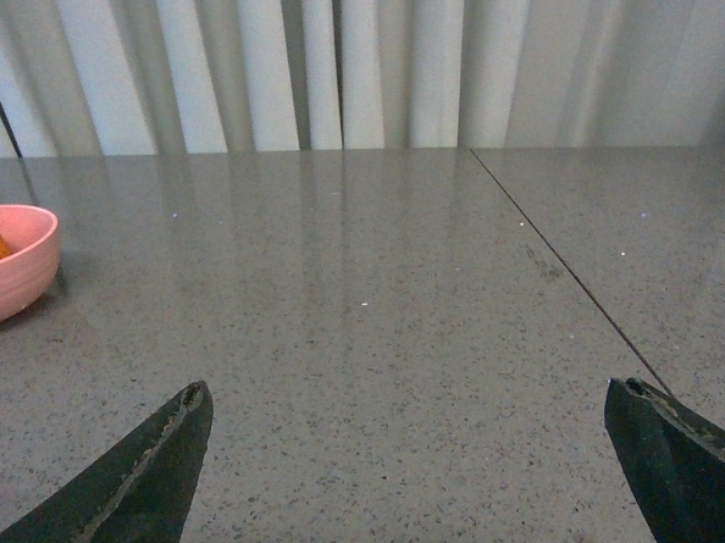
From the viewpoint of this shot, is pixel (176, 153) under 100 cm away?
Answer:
yes
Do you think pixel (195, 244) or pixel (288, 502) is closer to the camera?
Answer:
pixel (288, 502)
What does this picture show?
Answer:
A speckled grey-brown surface with a dark seam stretches toward pale pleated curtains, with a pink bowl partly in view at the left and two dark gripper fingers at the bottom corners.
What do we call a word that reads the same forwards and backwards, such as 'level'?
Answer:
It is called a palindrome.
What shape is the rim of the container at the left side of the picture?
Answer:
Its rim is rounded, though only part of it is in view.
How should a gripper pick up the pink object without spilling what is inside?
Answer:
It should grip the side wall near the rim gently and keep the bowl level while lifting it.
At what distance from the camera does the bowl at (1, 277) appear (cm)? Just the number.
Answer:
29.3
